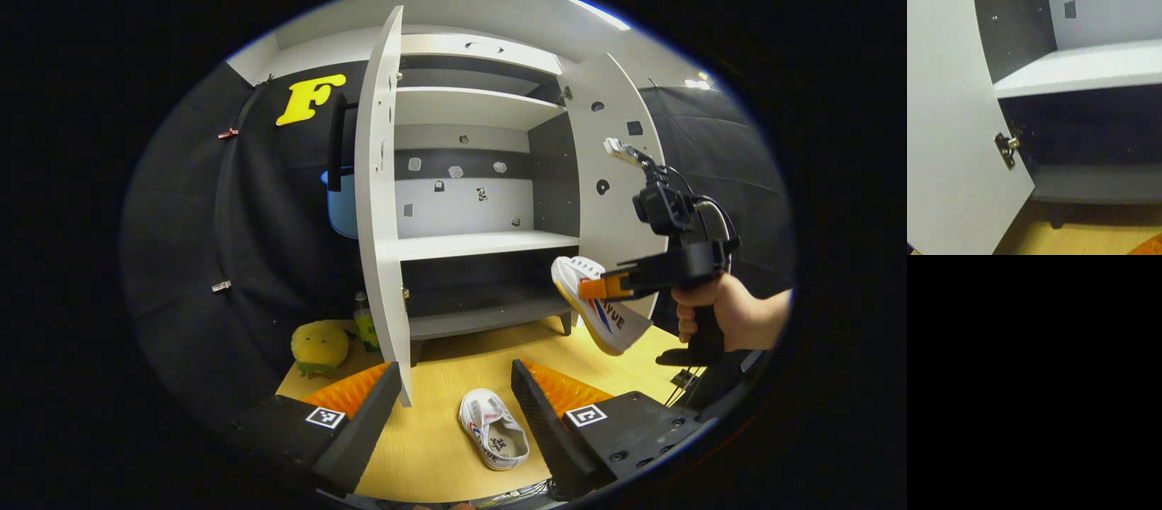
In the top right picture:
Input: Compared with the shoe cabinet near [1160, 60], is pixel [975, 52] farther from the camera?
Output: yes
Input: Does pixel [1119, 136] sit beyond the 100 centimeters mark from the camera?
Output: no
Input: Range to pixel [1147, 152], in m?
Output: 0.462 meters
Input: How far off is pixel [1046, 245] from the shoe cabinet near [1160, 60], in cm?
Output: 43.3 centimeters
